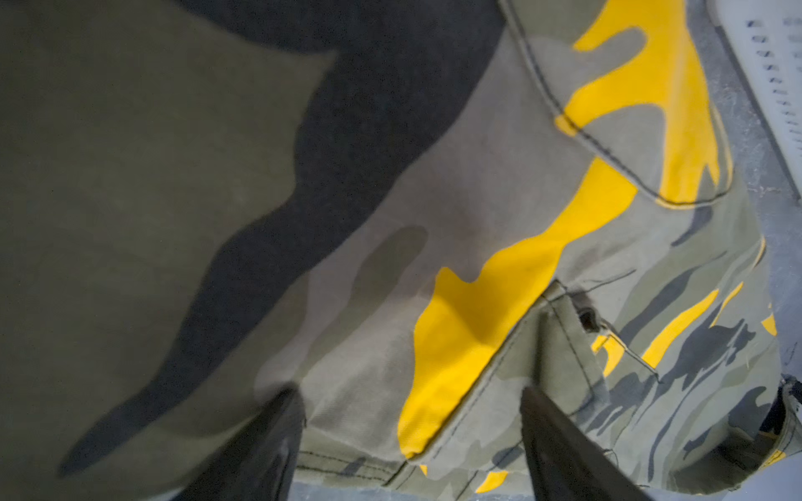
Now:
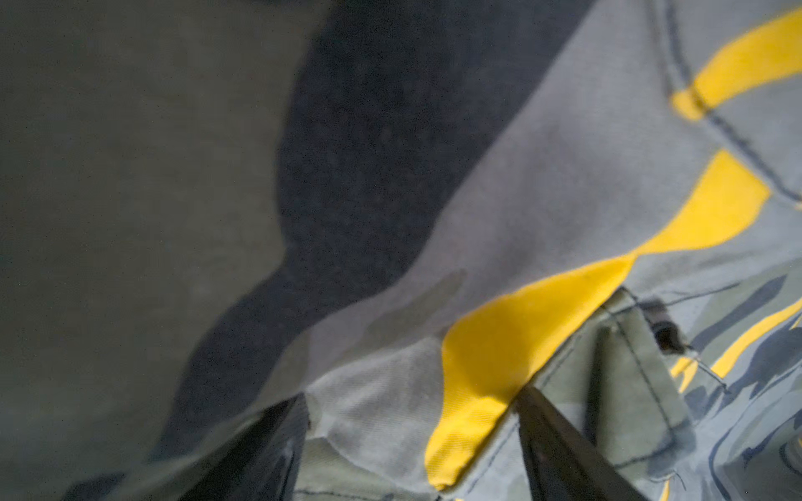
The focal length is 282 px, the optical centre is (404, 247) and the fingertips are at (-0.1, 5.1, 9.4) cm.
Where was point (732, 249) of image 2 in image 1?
[621, 238]
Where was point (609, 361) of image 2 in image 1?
[547, 339]
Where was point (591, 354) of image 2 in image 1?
[534, 335]
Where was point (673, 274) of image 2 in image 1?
[588, 263]
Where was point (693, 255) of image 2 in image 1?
[598, 246]
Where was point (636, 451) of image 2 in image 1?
[568, 408]
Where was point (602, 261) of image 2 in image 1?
[527, 239]
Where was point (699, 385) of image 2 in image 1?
[630, 371]
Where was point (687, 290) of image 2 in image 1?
[601, 278]
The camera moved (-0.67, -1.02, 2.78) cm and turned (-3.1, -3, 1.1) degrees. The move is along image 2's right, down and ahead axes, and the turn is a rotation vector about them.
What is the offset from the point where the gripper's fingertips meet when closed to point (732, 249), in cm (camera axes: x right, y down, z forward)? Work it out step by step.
In image 1: (621, 238)
Lens distortion: small
With the camera's turn undone = (621, 238) rotated by (3.1, 3, -1.1) degrees = (646, 217)
Shift in x = 646 - 732 = -86 px
Pixels from centre = 646 - 404 = 242 px
Depth = (focal length * move right - pixels from centre * move ahead) / shift = (282 * (-0.67) - 242 * 2.78) / (-86) = (-188.94 - 672.76) / (-86) = -861.7 / (-86) = 10.0 cm
Right of the camera = (x - centre x) * depth / focal length = (732 - 404) * 10.0 / 282 = 11.6 cm
Down from the camera = (y - centre y) * depth / focal length = (249 - 247) * 10.0 / 282 = 0.1 cm
From the fingertips = (right, down, depth) - fingertips = (11.6, 0.1, 10.0) - (-0.1, 5.1, 9.4) = (11.7, -5.0, 0.6) cm
Between the fingers? no
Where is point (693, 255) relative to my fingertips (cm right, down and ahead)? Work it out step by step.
In image 1: (598, 246)
Lens distortion: small
With the camera's turn undone = (598, 246) rotated by (3.1, 3, -1.1) degrees = (621, 226)
Shift in x = 621 - 693 = -72 px
Pixels from centre = 621 - 404 = 217 px
Depth = (focal length * move right - pixels from centre * move ahead) / shift = (282 * (-0.67) - 217 * 2.78) / (-72) = (-188.94 - 603.26) / (-72) = -792.2 / (-72) = 11.0 cm
Right of the camera = (x - centre x) * depth / focal length = (693 - 404) * 11.0 / 282 = 11.3 cm
Down from the camera = (y - centre y) * depth / focal length = (255 - 247) * 11.0 / 282 = 0.3 cm
From the fingertips = (right, down, depth) - fingertips = (11.3, 0.3, 11.0) - (-0.1, 5.1, 9.4) = (11.4, -4.8, 1.6) cm
Between the fingers? no
